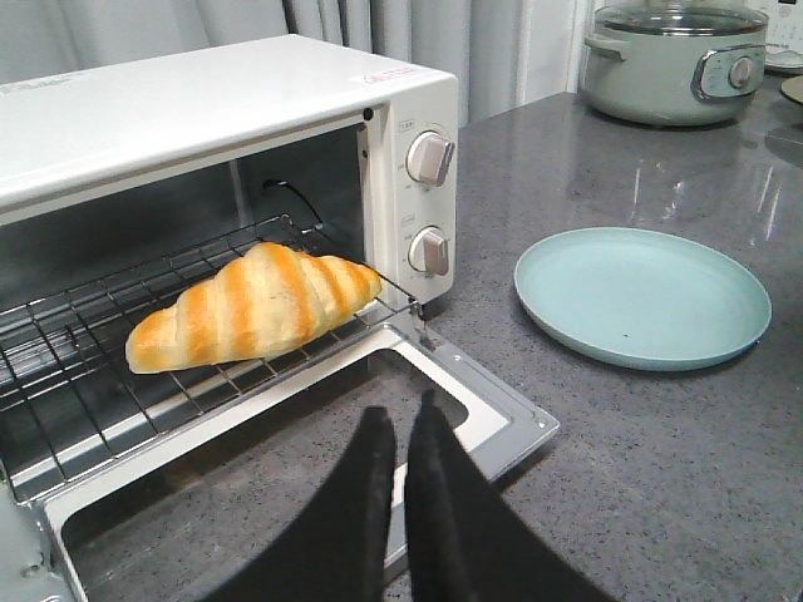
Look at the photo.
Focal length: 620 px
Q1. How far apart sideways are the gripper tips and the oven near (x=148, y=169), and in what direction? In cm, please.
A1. 12.2 cm left.

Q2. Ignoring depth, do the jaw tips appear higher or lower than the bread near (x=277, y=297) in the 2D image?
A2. Lower.

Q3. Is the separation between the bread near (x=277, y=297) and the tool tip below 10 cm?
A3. Nope.

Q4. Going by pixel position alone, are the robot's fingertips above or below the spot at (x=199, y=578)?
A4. Above.

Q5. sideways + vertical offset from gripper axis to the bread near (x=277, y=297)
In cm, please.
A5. 6.8 cm left / 6.4 cm down.

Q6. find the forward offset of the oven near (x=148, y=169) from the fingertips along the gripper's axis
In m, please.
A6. ~0.210 m.

